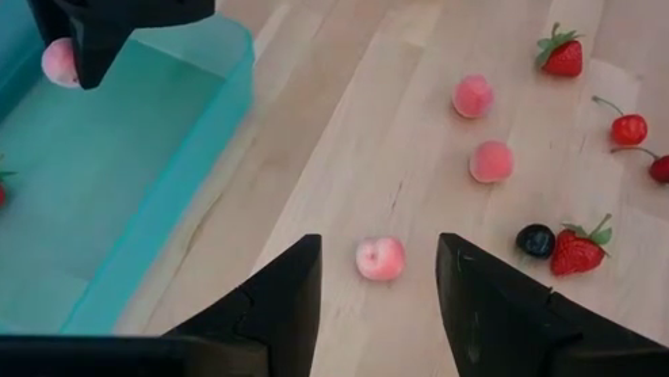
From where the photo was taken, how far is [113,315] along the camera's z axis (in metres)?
0.29

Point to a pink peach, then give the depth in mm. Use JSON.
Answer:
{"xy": [382, 258], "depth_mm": 295}

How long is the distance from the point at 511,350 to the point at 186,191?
0.930 feet

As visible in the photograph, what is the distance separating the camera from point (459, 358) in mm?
89

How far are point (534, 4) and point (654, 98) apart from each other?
0.14 metres

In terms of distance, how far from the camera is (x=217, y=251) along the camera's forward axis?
1.042 ft

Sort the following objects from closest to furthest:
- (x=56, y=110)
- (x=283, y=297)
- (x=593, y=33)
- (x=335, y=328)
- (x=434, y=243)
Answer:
(x=283, y=297) < (x=335, y=328) < (x=434, y=243) < (x=56, y=110) < (x=593, y=33)

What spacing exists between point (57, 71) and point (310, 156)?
0.604 ft

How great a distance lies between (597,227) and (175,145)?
1.092ft

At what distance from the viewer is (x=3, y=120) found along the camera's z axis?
34.7cm

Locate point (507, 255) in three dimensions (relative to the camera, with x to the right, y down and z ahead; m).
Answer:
(0.127, 0.049, 0.323)

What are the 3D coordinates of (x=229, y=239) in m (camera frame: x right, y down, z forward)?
(-0.077, 0.037, 0.321)

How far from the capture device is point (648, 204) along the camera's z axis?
1.121 ft

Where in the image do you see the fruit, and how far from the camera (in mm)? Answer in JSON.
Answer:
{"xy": [60, 61], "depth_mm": 289}

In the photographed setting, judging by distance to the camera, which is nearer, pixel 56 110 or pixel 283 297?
pixel 283 297

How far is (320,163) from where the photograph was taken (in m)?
0.35

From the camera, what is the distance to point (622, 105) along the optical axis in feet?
1.23

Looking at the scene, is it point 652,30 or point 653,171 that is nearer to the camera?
point 653,171

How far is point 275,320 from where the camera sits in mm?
64
